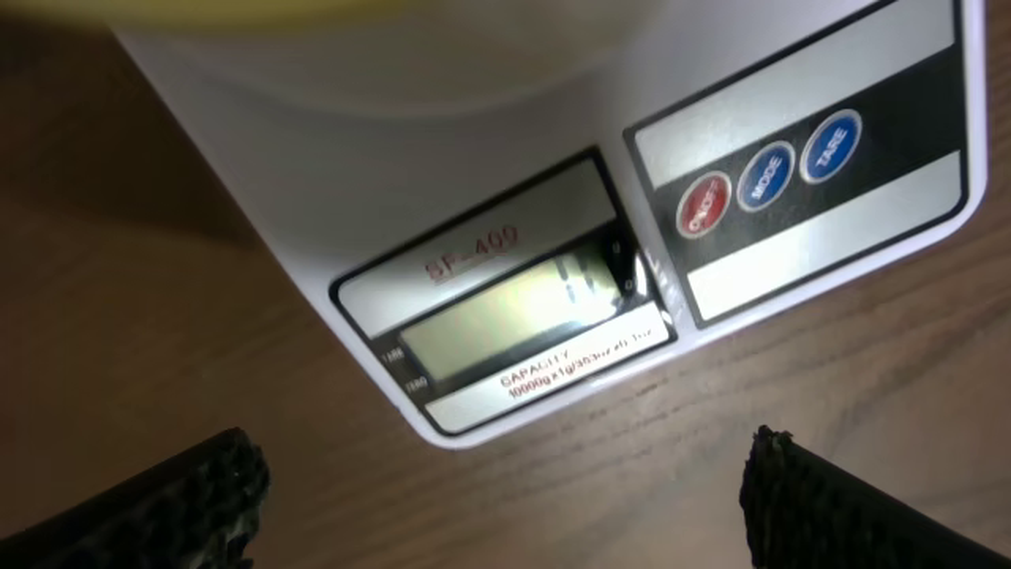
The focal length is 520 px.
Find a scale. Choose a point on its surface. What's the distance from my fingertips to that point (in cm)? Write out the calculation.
Where the fingertips would meet: pixel (504, 467), depth: about 9.5 cm
Scale: pixel (525, 244), depth: about 11.6 cm
Ahead = object depth - fingertip depth = 11.6 - 9.5 = 2.1 cm
Right of the fingertips: about 0.5 cm
Down from the fingertips: about -4.3 cm
Total distance = sqrt(ahead^2 + right^2 + down^2) = sqrt(2.1^2 + 0.5^2 + (-4.3)^2) = 4.8 cm
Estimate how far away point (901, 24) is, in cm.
10.0
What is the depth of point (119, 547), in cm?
6.6
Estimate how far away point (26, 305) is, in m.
0.14
